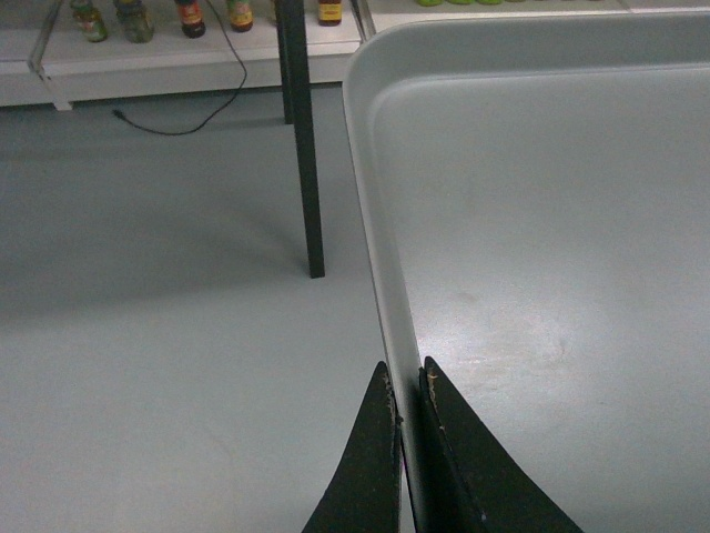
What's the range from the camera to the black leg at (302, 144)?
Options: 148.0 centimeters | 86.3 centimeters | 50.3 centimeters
86.3 centimeters
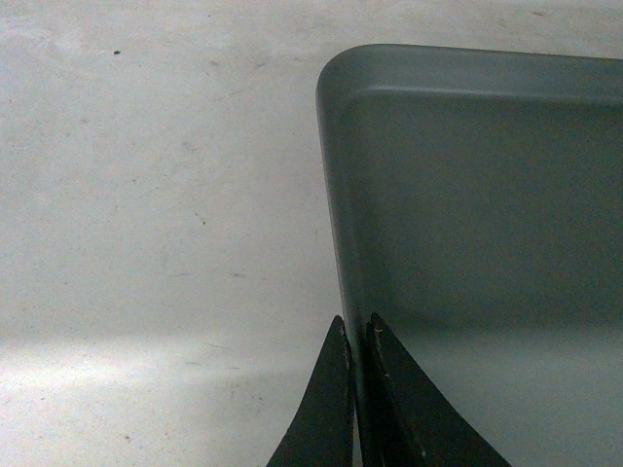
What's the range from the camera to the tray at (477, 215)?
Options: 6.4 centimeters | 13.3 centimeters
13.3 centimeters
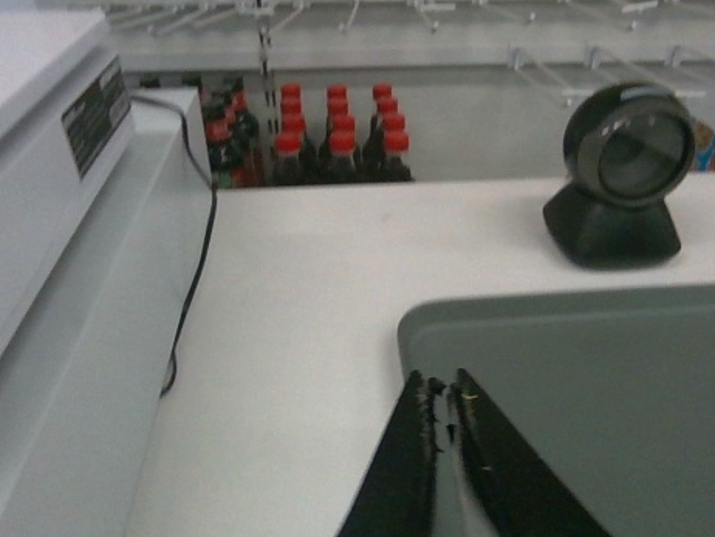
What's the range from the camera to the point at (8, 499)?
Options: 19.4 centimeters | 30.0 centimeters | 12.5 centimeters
19.4 centimeters
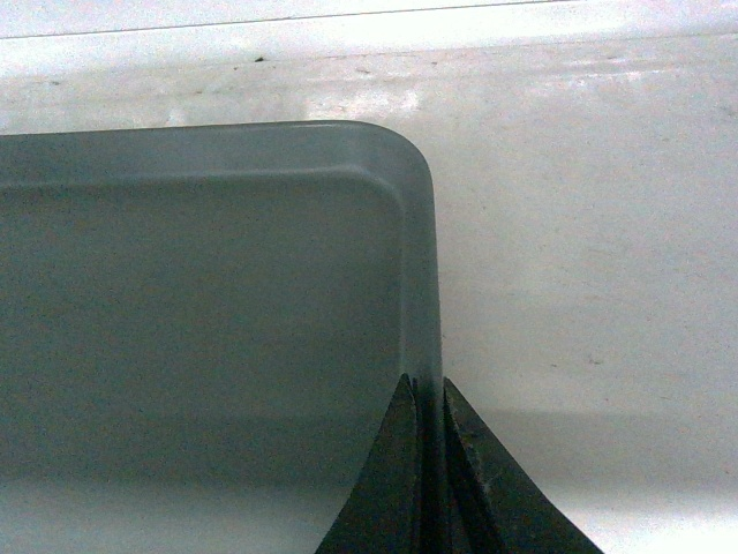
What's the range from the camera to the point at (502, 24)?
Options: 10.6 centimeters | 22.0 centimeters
22.0 centimeters
